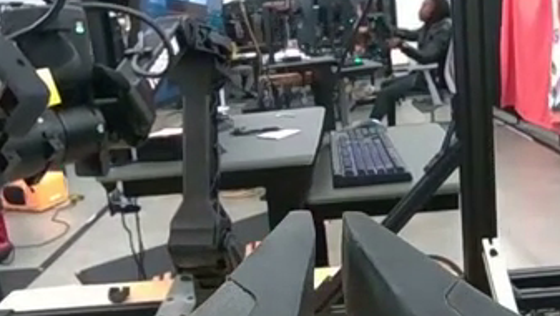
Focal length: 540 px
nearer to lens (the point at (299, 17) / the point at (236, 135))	the point at (236, 135)
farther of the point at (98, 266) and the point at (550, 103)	the point at (550, 103)
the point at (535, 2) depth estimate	4.61 m
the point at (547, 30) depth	4.52 m
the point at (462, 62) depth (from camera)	0.65 m
